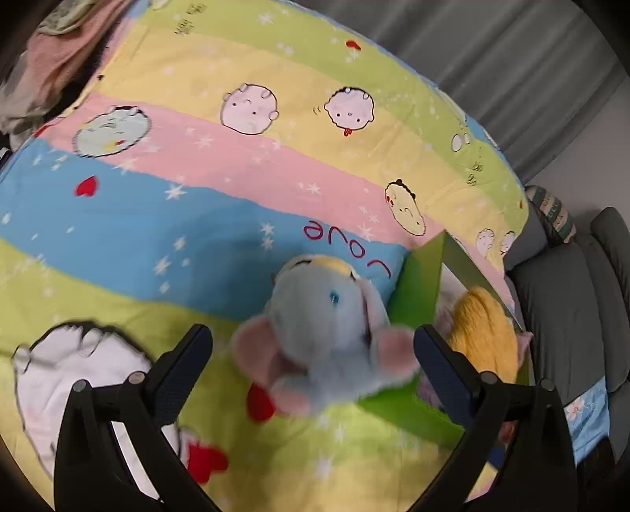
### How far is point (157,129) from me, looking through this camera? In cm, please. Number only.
20.0

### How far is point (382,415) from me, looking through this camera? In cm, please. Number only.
16.0

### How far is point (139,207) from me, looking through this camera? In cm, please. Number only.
15.8

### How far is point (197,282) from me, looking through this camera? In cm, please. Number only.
15.9

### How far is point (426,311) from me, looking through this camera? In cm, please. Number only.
16.9

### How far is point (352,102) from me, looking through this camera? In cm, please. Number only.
28.1

